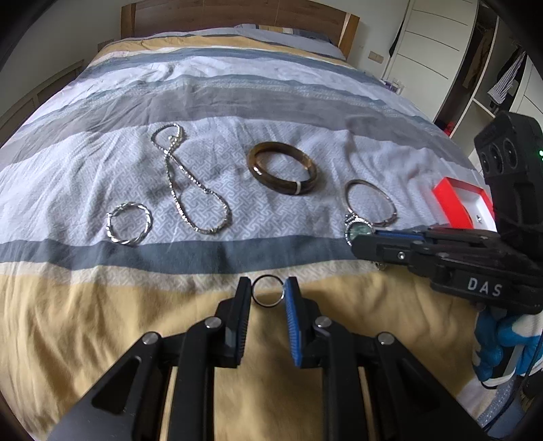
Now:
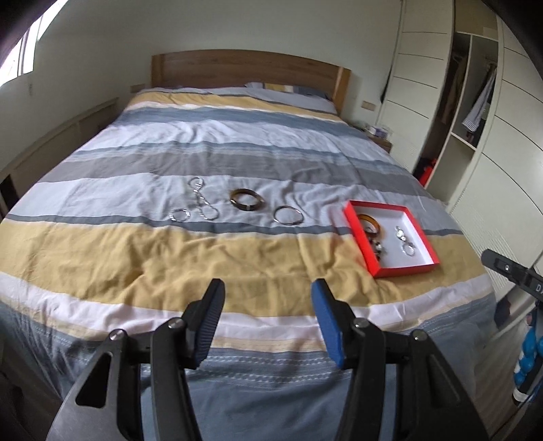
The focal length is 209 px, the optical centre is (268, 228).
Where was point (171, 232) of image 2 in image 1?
[106, 291]
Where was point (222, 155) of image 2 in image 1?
[216, 88]
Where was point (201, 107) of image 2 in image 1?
[180, 48]
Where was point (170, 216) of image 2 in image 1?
[107, 230]
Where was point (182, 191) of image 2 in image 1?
[135, 156]
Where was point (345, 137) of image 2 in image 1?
[369, 85]
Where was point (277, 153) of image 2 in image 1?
[304, 90]
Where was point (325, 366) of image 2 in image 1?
out of view
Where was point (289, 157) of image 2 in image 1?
[323, 96]
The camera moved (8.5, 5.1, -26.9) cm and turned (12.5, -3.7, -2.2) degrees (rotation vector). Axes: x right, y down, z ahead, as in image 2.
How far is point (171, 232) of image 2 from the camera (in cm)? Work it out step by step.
Match in image 1: (106, 291)
Lens distortion: too large to triangulate
Depth by eye ≈ 36.7 cm
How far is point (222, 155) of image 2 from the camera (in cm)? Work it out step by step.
Match in image 1: (216, 88)
Lens distortion: too large to triangulate
Depth by eye ≈ 63.9 cm
